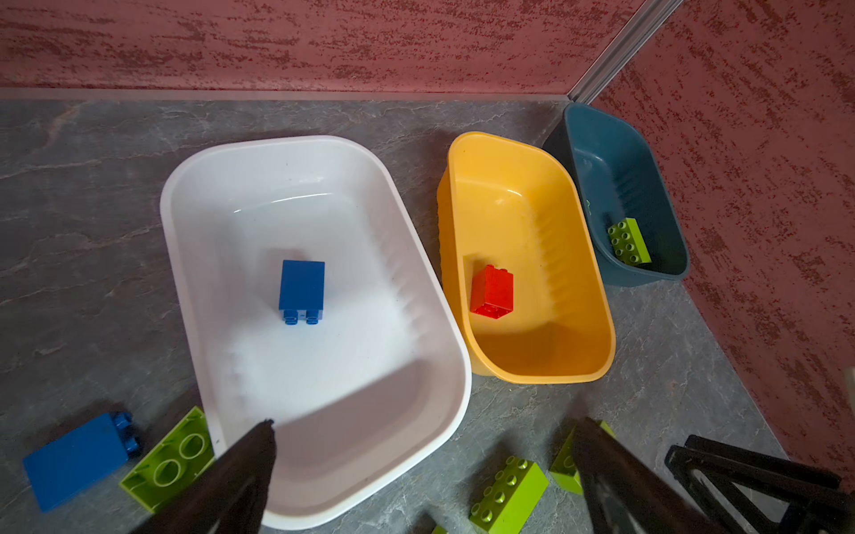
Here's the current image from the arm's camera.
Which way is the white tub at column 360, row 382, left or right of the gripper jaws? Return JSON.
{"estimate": "left"}
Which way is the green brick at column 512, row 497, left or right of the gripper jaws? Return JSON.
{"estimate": "right"}
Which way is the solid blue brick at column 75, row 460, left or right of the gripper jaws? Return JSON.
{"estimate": "left"}
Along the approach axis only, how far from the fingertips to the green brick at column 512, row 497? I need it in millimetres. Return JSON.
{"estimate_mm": 72}
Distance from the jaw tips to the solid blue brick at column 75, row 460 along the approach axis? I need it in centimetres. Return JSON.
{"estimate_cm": 5.0}
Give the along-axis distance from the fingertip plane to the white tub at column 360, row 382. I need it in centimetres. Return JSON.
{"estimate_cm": 12.5}
